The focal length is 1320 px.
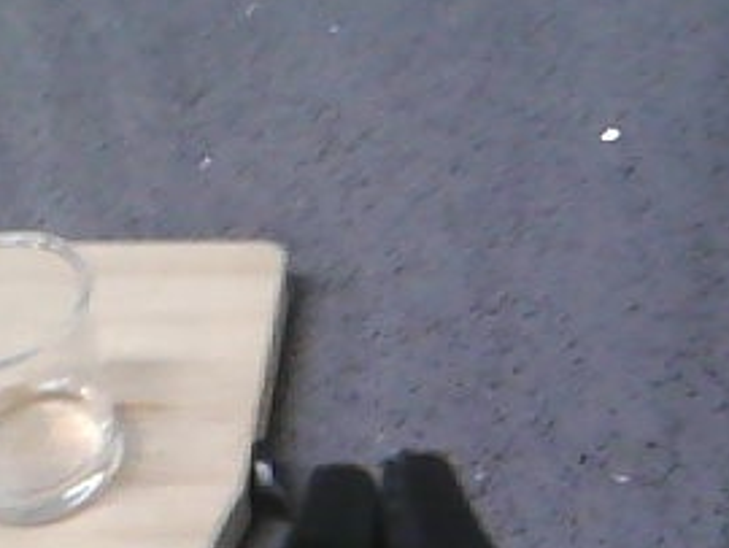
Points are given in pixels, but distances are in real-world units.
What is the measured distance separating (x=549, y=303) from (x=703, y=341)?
0.050 metres

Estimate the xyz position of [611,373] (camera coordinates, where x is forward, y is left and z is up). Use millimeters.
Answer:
(404, -75, -30)

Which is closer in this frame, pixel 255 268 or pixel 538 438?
pixel 538 438

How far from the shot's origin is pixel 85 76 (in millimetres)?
551

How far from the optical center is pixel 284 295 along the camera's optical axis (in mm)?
419

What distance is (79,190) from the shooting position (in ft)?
1.616

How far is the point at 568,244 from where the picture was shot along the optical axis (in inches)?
17.71

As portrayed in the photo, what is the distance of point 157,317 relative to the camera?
0.410 metres

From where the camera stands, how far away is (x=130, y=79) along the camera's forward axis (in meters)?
0.547

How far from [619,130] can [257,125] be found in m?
0.140

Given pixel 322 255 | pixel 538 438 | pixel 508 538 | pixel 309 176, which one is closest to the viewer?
pixel 508 538

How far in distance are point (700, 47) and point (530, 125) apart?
0.291ft

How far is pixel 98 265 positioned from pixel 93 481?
3.74 inches

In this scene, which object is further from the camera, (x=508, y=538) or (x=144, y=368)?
(x=144, y=368)

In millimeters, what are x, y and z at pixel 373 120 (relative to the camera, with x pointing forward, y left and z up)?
(514, -4, 60)

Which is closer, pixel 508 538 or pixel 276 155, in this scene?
pixel 508 538

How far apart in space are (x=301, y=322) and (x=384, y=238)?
49mm

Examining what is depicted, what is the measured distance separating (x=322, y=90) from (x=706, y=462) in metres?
0.231

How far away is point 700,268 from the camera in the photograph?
17.20 inches

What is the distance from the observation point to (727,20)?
551 mm

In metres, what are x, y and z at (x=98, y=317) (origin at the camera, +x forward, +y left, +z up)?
(0.412, 0.082, -0.013)

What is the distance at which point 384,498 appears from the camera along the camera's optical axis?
10.6 cm

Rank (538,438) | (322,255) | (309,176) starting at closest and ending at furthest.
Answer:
(538,438) → (322,255) → (309,176)
